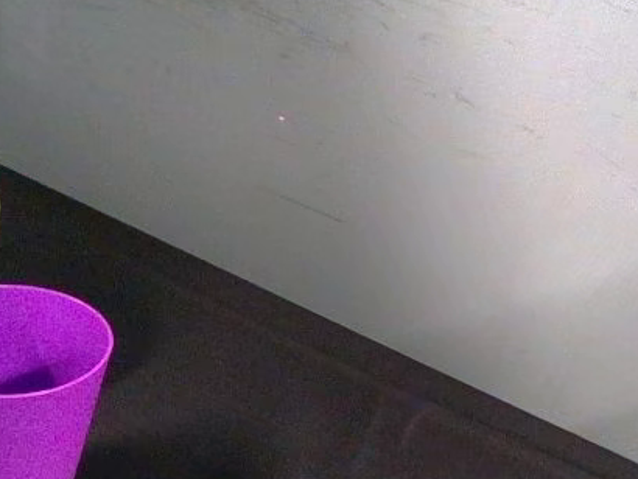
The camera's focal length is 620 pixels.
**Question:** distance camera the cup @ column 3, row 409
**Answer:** 18.8cm.

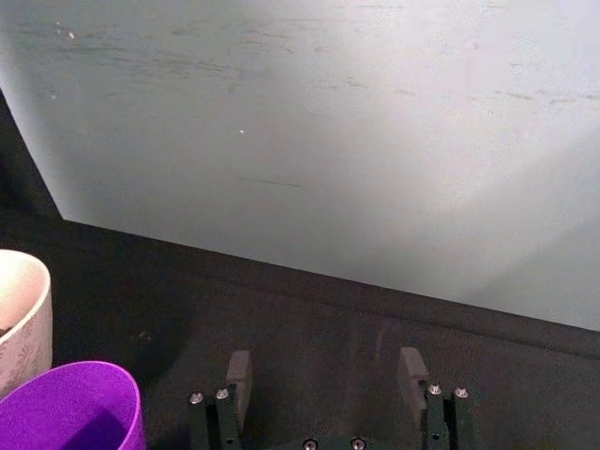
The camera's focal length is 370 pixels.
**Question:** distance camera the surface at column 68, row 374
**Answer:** 18.3cm.

